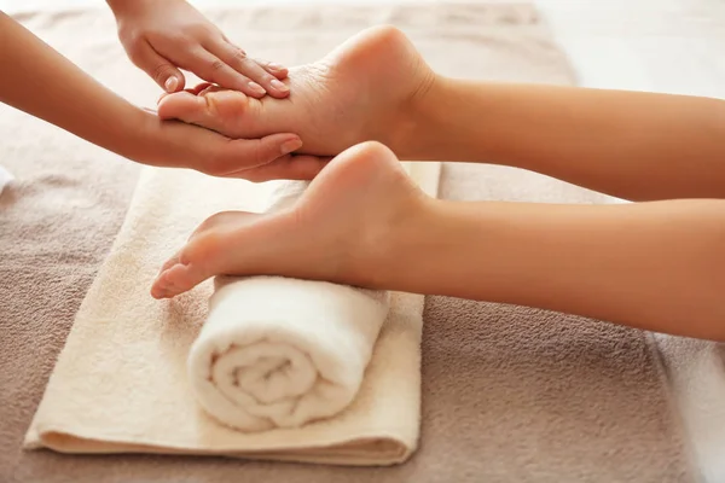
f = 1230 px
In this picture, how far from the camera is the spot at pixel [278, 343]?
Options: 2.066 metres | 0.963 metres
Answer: 0.963 metres
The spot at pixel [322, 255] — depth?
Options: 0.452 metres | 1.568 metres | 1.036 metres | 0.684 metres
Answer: 1.036 metres
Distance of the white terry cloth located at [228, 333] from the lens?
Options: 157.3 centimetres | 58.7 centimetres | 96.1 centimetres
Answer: 96.1 centimetres
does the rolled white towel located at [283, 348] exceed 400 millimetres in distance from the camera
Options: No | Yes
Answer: Yes
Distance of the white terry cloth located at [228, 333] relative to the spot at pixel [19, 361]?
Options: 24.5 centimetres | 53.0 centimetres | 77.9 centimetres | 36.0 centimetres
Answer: 24.5 centimetres
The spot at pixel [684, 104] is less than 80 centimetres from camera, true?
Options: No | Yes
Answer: No
